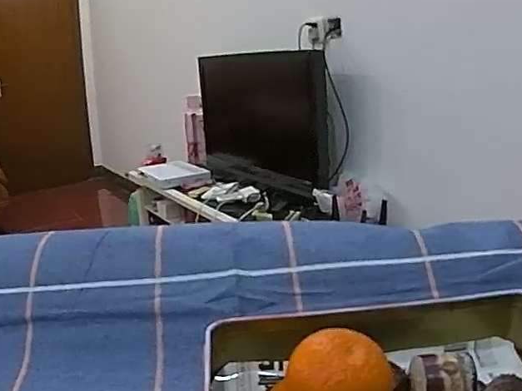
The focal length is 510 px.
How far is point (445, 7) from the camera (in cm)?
115.7
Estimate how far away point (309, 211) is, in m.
1.525
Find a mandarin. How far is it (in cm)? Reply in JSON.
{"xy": [338, 374], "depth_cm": 20.2}
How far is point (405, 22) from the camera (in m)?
1.297
